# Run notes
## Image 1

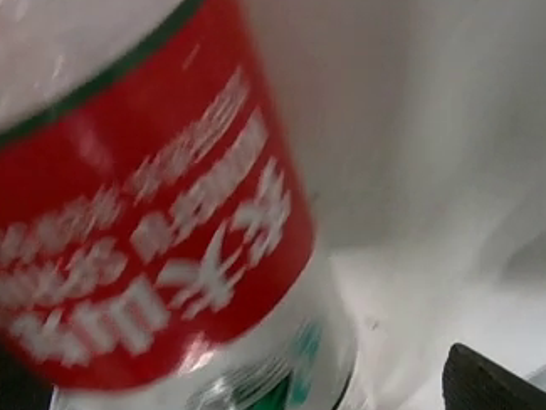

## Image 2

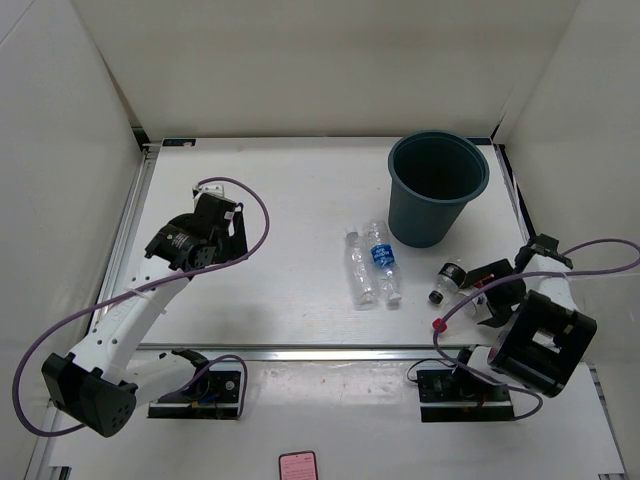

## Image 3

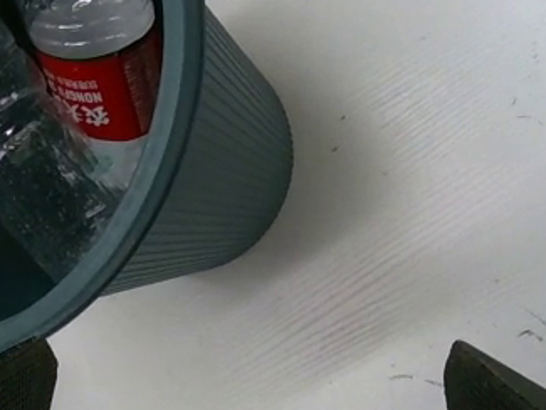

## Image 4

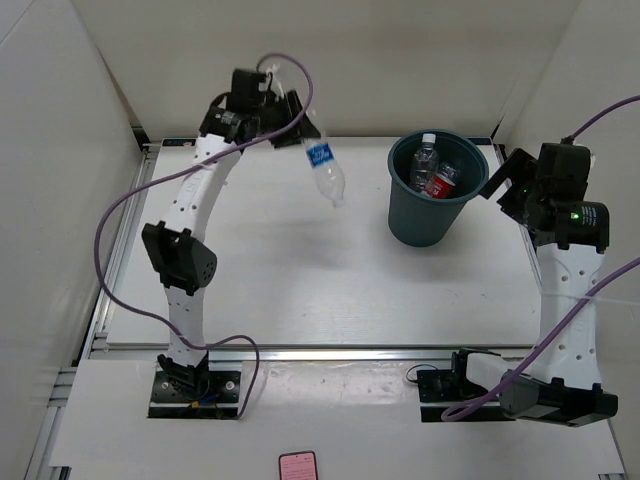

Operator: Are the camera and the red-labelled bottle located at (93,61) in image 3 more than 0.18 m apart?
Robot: yes
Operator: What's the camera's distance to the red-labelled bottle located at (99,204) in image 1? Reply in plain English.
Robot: Looking through the camera, the red-labelled bottle located at (99,204) in image 1 is about 0.08 m away.
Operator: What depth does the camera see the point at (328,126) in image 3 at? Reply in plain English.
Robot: The depth at the point at (328,126) in image 3 is 0.47 m.
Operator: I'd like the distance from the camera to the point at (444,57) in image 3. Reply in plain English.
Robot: The distance from the camera to the point at (444,57) in image 3 is 0.45 m.
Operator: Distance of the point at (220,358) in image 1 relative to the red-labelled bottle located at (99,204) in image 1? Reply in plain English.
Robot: The actual distance between the red-labelled bottle located at (99,204) in image 1 and the point at (220,358) in image 1 is close to 0.04 m.
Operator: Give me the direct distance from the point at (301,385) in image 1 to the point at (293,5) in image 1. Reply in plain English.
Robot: The segment joining the point at (301,385) in image 1 and the point at (293,5) in image 1 has a length of 0.07 m.
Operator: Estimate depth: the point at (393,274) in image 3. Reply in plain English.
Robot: The point at (393,274) in image 3 is at a depth of 0.44 m.
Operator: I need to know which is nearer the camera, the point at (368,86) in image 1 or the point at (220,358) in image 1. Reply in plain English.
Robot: Looking at the point at (368,86) in image 1 and the point at (220,358) in image 1, the camera sits closer to the point at (220,358) in image 1.
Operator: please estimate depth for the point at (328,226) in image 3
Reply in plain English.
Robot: The point at (328,226) in image 3 appears at a camera distance of 0.46 m.
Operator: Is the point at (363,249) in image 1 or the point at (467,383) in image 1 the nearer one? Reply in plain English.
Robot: Of the point at (363,249) in image 1 and the point at (467,383) in image 1, the shallower in depth is the point at (467,383) in image 1.
